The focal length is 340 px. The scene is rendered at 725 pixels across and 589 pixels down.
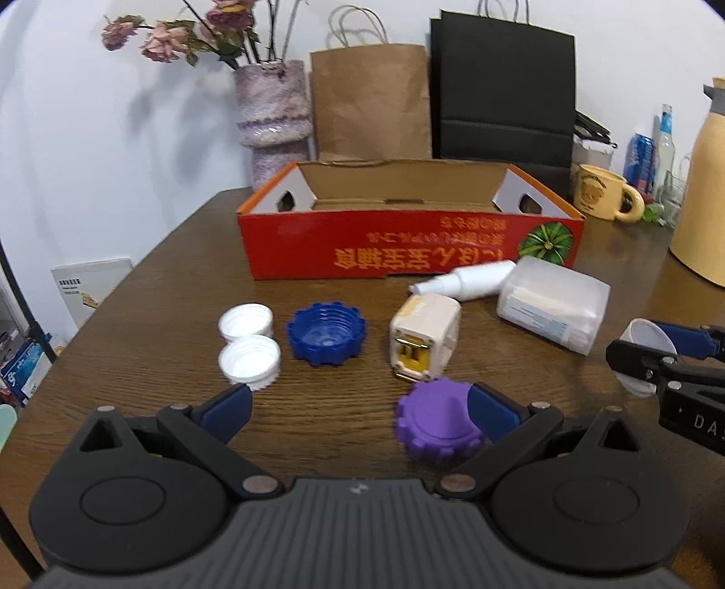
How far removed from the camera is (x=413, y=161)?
461mm

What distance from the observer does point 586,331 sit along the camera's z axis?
0.657ft

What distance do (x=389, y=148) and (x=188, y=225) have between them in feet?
1.195

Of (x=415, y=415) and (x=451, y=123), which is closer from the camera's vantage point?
(x=415, y=415)

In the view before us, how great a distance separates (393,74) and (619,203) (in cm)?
45.5

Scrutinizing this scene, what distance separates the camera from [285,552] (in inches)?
1.61

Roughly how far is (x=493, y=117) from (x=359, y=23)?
1.017 ft

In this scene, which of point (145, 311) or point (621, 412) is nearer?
point (621, 412)

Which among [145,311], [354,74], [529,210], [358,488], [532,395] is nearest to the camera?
[358,488]

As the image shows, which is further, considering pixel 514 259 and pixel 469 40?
pixel 469 40

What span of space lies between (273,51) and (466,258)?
0.444m

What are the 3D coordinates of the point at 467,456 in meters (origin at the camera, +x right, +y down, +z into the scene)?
(0.056, 0.082, 0.159)

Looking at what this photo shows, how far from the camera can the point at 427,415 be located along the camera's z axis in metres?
0.172

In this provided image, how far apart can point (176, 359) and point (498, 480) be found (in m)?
0.252

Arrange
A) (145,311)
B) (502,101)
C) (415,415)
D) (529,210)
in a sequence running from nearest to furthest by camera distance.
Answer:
1. (415,415)
2. (145,311)
3. (529,210)
4. (502,101)

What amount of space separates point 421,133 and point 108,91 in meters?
0.737

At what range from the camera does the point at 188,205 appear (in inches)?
27.43

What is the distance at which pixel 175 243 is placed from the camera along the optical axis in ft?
1.405

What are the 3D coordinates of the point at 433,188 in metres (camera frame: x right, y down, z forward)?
(0.109, -0.171, 0.483)

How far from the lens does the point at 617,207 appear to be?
17.84 inches

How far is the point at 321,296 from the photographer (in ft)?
0.987

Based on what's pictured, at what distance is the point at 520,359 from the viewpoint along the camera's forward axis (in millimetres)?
225

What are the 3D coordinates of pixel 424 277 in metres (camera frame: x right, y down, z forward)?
(0.060, -0.023, 0.316)
